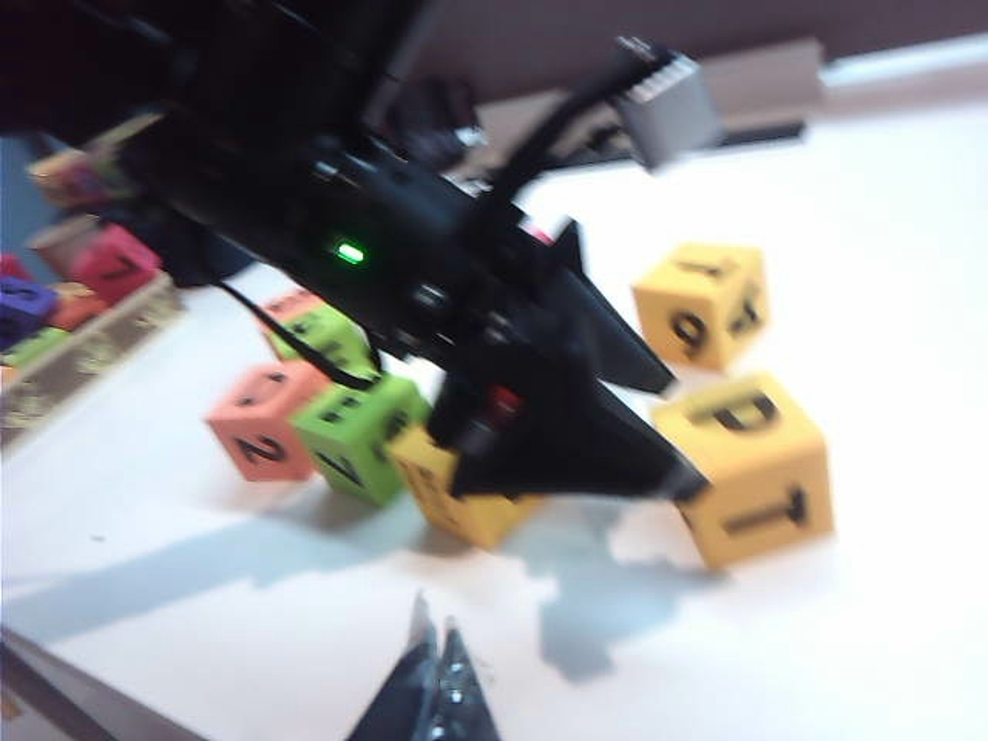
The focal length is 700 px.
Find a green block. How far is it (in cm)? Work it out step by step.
Pixel: (348, 428)
Opposite edges: (321, 472), (423, 400)
Span in the image = √((423 - 321)² + (472 - 400)²) = 125 px
True span ≈ 6.8 cm
Depth = focal length · true span / span in the image = 700 · 6.8 / 125 = 38.1 cm
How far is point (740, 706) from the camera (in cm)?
22.7
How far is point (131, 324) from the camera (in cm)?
65.9
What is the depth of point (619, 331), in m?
0.28
